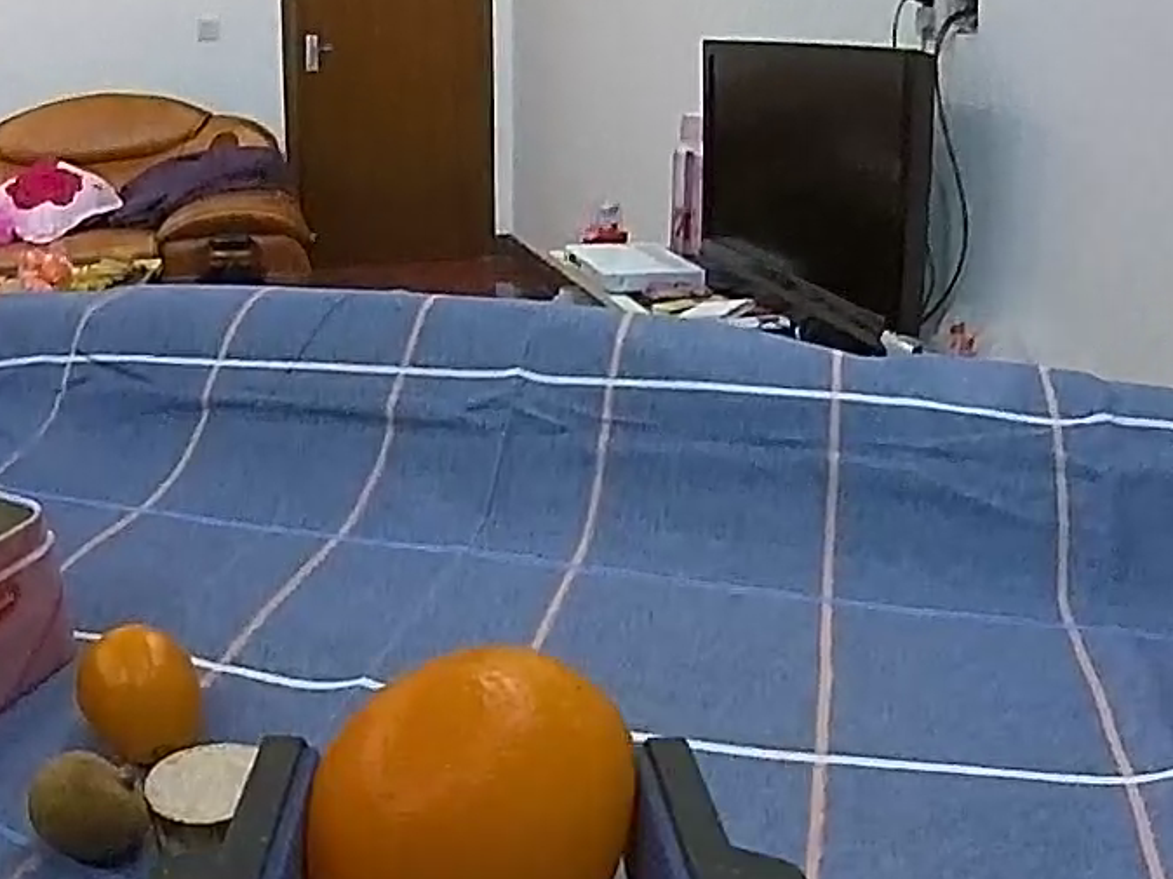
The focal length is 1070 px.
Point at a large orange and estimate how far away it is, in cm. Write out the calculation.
Pixel: (475, 796)
Edges: (319, 765), (616, 864)
Apparent span = sqrt((616 - 319)^2 + (864 - 765)^2) = 313 px
True span: about 3.3 cm
Depth = focal length * true span / apparent span = 1070 * 3.3 / 313 = 11.3 cm
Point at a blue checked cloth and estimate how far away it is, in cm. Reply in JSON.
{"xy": [998, 646], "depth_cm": 31.3}
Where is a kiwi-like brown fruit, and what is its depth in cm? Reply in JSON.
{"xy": [89, 811], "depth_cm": 22.9}
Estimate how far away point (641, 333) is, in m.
0.43
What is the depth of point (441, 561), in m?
0.38
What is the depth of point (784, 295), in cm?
185.6
